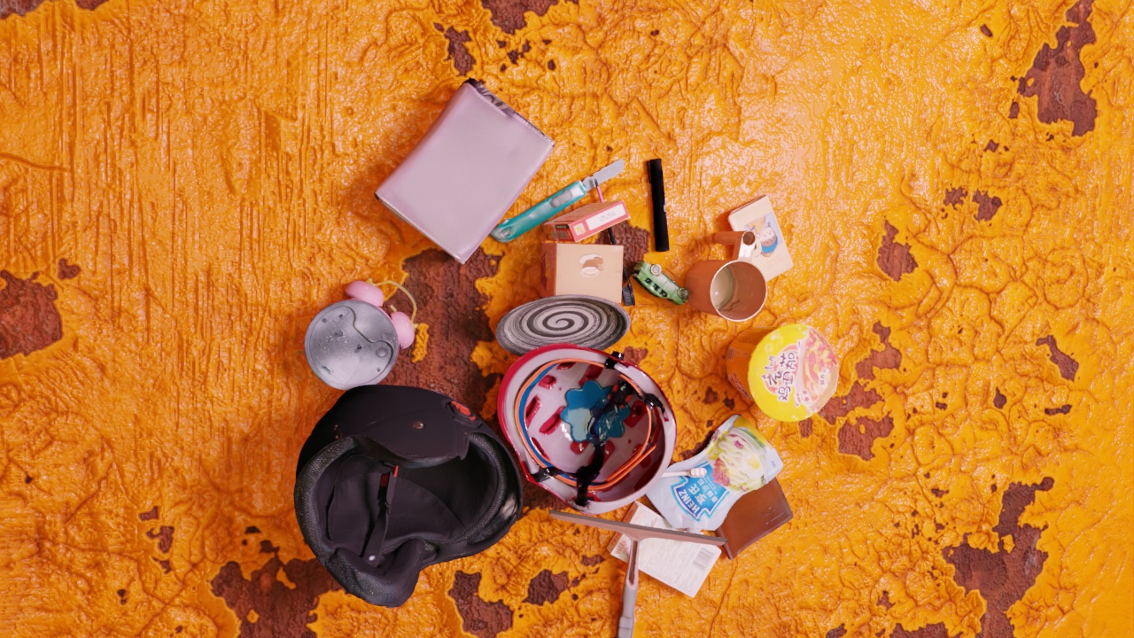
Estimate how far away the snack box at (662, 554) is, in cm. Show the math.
Edge pixels: (625, 516), (713, 567)
Physical span across the view ≈ 15.1 cm
Span in the image = √((713 − 625)² + (567 − 516)²) = 102 px
Focal length ≈ 810 px
Depth = focal length × physical span ÷ span in the image = 810 × 15.1 ÷ 102 = 119.9 cm
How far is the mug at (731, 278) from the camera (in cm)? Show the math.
Edge pixels: (732, 231), (732, 320)
Physical span across the view ≈ 12.6 cm
Span in the image = 320 − 231 = 89 px
Depth = focal length × physical span ÷ span in the image = 810 × 12.6 ÷ 89 = 114.7 cm
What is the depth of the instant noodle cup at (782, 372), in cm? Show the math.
Edge pixels: (726, 371), (839, 371)
Physical span across the view ≈ 16.3 cm
Span in the image = 839 − 726 = 113 px
Depth = focal length × physical span ÷ span in the image = 810 × 16.3 ÷ 113 = 116.8 cm
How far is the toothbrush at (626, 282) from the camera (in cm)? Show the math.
Edge pixels: (600, 184), (628, 306)
Physical span across the view ≈ 17.6 cm
Span in the image = √((628 − 600)² + (306 − 184)²) = 125 px
Depth = focal length × physical span ÷ span in the image = 810 × 17.6 ÷ 125 = 114.0 cm
